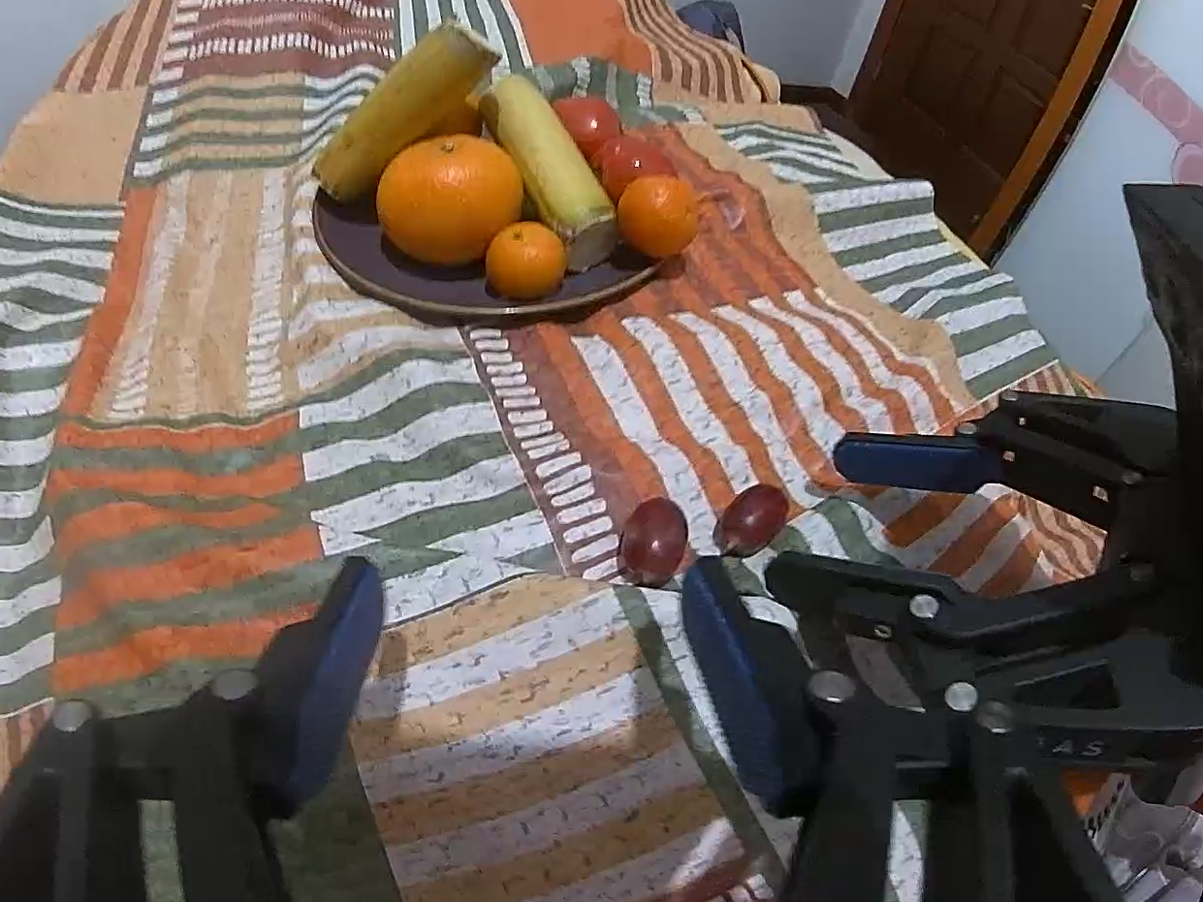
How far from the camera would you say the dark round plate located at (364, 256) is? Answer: 26.2 centimetres
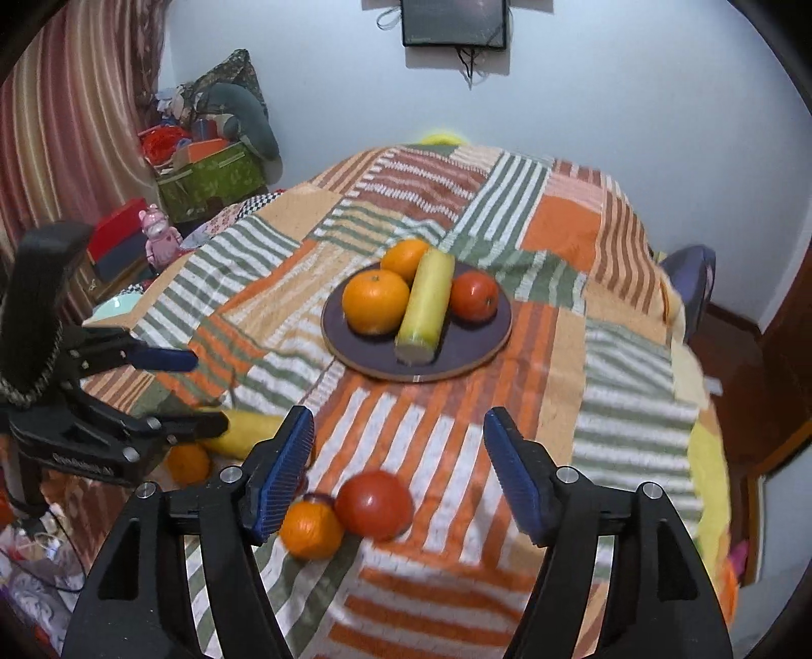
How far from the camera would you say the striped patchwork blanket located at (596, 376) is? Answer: 23.4 centimetres
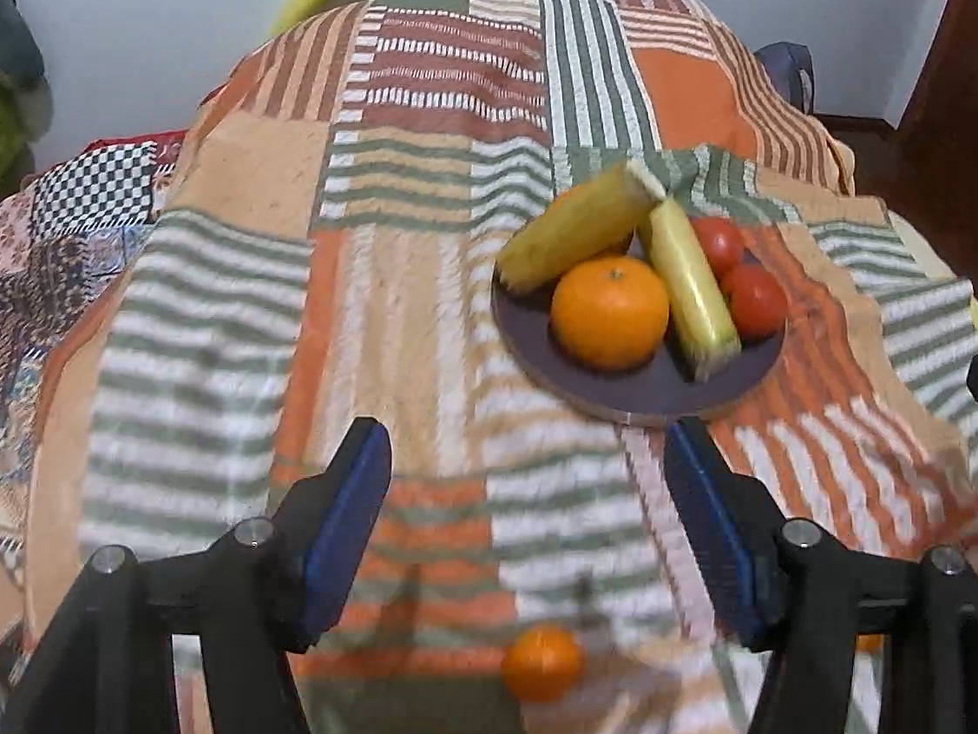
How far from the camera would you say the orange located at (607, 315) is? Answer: 28.5 centimetres
